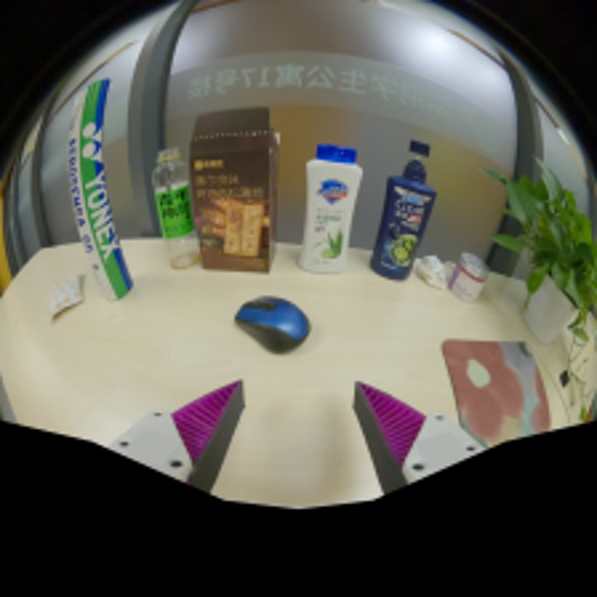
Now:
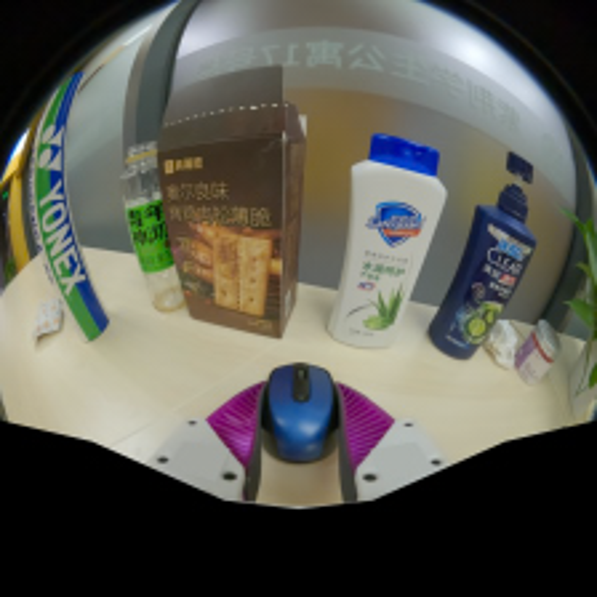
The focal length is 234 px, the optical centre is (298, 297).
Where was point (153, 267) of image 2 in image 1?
[177, 233]
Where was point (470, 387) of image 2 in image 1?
[406, 296]
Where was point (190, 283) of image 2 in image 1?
[207, 241]
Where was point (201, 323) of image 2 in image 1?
[211, 272]
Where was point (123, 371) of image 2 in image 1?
[157, 308]
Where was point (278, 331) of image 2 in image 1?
[267, 267]
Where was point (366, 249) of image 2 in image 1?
[317, 207]
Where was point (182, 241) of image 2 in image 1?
[204, 212]
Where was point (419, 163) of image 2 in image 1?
[344, 158]
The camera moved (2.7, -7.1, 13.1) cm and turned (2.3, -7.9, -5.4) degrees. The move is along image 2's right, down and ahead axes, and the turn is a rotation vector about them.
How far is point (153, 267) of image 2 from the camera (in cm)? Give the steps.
Same point in image 1: (177, 233)
Lens distortion: too large to triangulate
Estimated depth ≈ 23.0 cm
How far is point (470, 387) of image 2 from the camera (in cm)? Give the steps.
Same point in image 1: (406, 296)
Lens distortion: too large to triangulate
Estimated depth ≈ 19.2 cm
